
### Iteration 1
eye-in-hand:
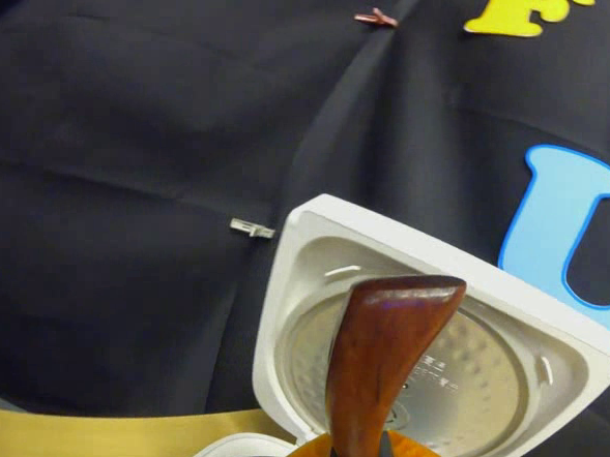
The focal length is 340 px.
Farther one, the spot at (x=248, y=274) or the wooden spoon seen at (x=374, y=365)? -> The spot at (x=248, y=274)
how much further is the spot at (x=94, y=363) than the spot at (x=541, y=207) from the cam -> 25.7 centimetres
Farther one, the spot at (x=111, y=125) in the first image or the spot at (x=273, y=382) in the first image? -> The spot at (x=111, y=125) in the first image
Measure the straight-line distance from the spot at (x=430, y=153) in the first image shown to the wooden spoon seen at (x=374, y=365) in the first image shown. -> 60.6 centimetres

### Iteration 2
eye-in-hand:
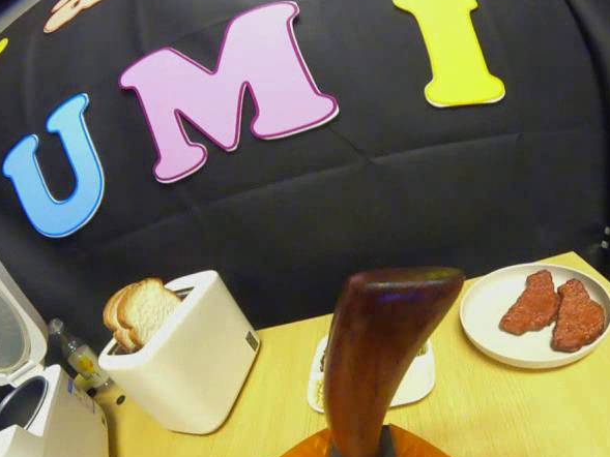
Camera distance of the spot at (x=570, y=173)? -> 49.5 centimetres
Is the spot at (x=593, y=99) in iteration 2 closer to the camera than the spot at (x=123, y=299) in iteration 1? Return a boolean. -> True
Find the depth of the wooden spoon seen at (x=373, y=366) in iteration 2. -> 7.5 centimetres
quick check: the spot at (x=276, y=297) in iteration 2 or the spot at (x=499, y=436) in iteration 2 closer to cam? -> The spot at (x=499, y=436) in iteration 2
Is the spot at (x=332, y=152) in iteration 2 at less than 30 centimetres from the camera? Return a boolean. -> False
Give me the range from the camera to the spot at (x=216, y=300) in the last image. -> 44.1 centimetres
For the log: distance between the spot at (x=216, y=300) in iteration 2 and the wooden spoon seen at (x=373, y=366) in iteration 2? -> 39.9 centimetres
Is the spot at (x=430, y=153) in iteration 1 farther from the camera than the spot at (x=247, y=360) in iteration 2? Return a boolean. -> True
